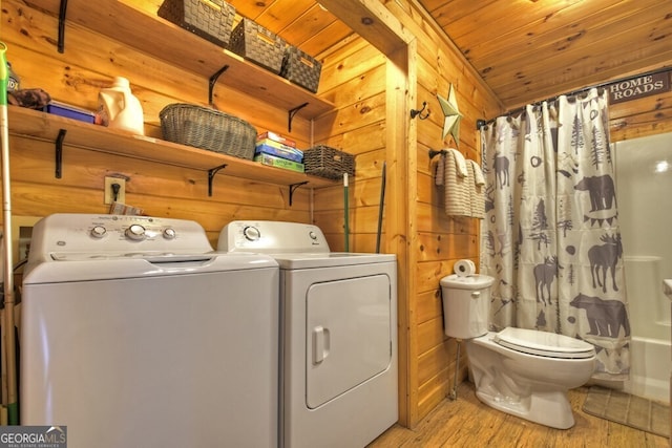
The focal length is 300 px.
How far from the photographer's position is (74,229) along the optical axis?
1.06 metres

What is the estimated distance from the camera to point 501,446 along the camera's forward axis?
1.44 metres

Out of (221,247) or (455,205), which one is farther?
(455,205)

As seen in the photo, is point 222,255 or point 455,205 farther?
point 455,205

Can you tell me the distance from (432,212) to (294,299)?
1104mm

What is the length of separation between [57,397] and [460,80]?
2569 mm

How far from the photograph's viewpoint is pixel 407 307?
1586 mm

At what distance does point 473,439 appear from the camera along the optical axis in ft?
4.91

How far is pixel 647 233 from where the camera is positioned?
2.04 meters

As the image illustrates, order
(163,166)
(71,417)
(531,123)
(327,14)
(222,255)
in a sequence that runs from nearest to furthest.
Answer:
(71,417), (222,255), (163,166), (327,14), (531,123)

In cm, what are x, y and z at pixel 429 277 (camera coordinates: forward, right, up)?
(181, 57, -32)

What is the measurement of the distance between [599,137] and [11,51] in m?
2.95

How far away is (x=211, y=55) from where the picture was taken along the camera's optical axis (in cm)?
141

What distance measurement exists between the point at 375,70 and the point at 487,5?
0.71m

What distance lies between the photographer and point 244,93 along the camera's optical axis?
173 cm

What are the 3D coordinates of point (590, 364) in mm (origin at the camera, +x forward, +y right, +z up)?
(1516, 1285, -710)

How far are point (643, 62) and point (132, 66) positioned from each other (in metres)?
3.21

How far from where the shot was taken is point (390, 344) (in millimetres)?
1535

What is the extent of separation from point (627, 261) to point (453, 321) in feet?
4.49

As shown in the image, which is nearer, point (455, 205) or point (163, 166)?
point (163, 166)

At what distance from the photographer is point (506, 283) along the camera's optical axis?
2.21 m

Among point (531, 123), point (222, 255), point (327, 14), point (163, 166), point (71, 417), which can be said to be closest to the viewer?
point (71, 417)

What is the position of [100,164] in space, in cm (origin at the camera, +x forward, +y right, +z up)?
(126, -99, 25)
